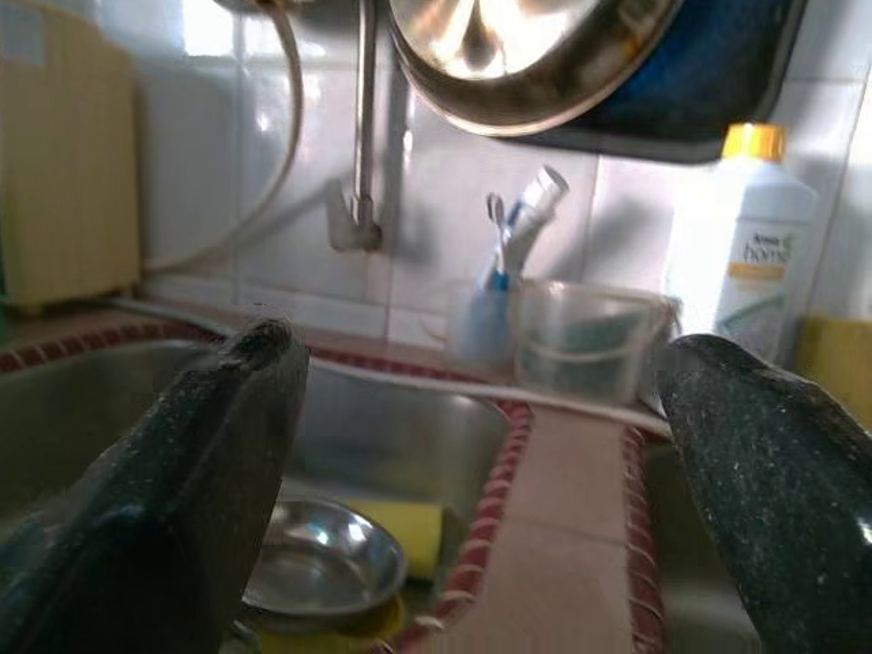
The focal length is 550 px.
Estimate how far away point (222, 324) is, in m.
0.57
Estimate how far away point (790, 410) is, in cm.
6.9
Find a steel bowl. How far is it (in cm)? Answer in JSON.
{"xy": [504, 67], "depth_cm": 42.8}
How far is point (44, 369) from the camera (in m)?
0.46
